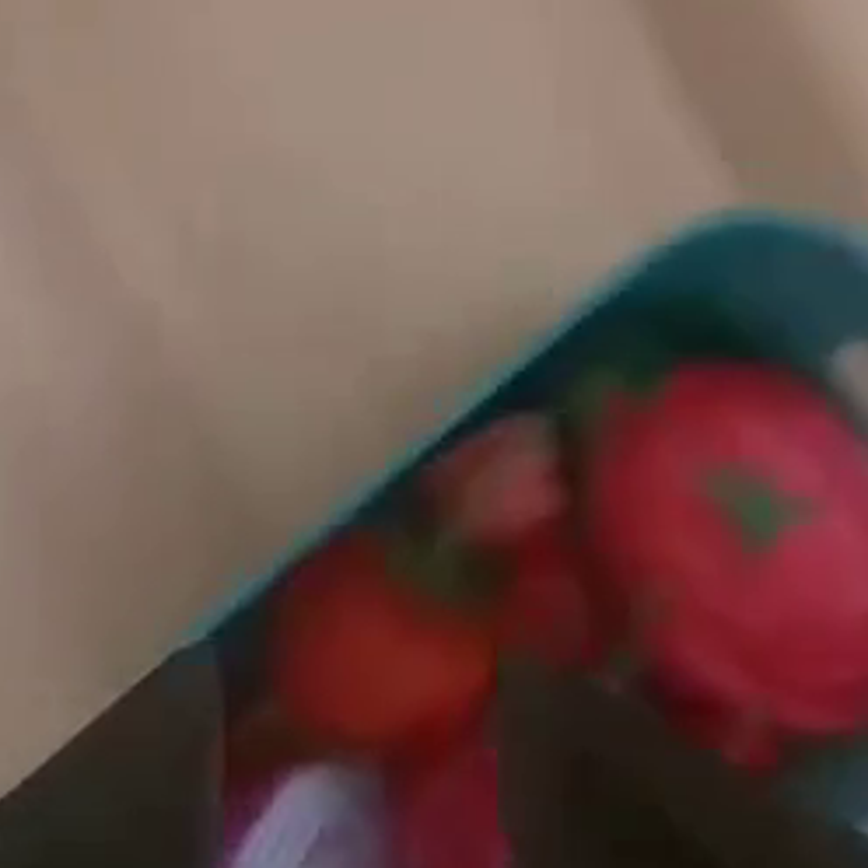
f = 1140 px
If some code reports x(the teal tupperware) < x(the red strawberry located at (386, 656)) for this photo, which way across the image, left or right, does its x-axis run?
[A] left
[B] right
A
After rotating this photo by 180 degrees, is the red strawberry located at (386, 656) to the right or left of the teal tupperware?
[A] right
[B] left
A
